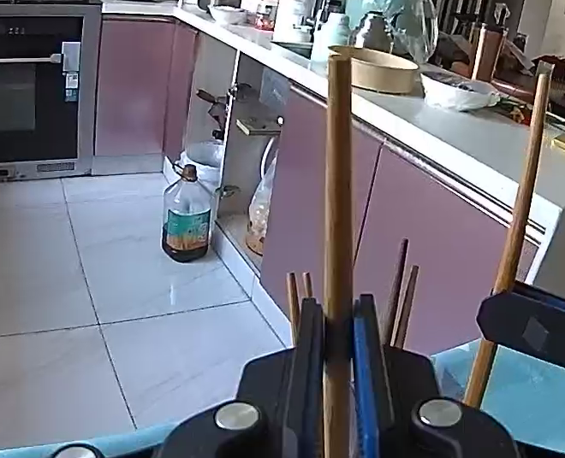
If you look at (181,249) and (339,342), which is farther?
(181,249)

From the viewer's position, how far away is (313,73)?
1143 mm

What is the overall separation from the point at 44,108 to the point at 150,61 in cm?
48.8

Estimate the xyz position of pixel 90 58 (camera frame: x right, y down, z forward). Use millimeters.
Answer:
(-792, -670, 1954)

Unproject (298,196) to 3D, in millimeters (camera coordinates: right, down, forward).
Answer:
(39, -80, 1314)

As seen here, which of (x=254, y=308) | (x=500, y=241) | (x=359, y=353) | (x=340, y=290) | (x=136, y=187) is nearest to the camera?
(x=359, y=353)

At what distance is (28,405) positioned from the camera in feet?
3.70

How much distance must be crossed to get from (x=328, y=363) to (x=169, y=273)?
1652mm

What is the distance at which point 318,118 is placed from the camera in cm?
118.2

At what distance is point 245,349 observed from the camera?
146.2 centimetres

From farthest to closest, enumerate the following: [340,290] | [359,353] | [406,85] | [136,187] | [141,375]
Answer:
[136,187], [141,375], [406,85], [340,290], [359,353]

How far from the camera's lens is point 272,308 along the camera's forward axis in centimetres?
153.1

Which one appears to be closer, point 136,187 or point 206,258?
point 206,258

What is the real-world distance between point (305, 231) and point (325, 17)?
708 mm

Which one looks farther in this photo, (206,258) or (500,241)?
(206,258)

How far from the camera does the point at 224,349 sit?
1.45m

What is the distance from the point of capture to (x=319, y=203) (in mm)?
1222

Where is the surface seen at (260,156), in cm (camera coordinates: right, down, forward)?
(-7.2, -23.4, 170.4)

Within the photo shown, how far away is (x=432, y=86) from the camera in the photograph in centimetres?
103.1

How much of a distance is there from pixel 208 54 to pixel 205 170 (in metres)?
0.42

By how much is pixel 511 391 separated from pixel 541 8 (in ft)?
13.48

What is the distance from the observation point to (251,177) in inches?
69.22

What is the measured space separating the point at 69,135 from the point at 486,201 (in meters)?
1.84
